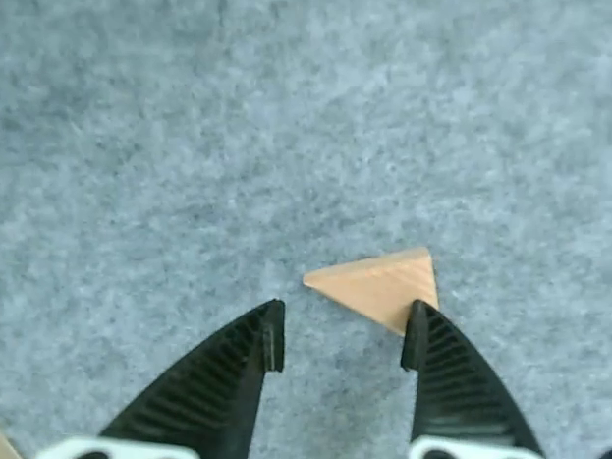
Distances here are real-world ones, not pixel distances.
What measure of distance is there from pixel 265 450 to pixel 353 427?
0.095 feet

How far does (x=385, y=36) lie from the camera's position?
0.094 meters

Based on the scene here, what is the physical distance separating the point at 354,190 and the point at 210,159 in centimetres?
3.5

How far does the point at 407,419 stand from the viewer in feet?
0.433

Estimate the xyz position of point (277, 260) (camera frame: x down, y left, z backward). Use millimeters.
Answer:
(8, 7, -114)

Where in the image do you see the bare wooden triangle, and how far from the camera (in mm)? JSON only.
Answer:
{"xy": [380, 283], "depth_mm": 110}

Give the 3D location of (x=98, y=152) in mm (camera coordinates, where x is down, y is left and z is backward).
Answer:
(-18, 49, -107)

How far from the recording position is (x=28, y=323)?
12.7 centimetres

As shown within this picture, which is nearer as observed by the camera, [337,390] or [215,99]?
[215,99]

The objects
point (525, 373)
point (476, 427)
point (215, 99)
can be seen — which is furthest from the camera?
point (525, 373)

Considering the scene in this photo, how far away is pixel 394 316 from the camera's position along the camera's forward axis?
0.115 meters

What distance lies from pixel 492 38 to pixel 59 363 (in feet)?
0.465

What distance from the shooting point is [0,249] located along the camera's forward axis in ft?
0.388

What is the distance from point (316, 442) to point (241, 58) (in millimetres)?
112

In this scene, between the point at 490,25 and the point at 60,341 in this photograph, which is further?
the point at 60,341

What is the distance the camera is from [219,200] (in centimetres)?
10.9

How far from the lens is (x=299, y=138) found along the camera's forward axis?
0.103 metres

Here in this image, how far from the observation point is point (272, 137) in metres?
0.103
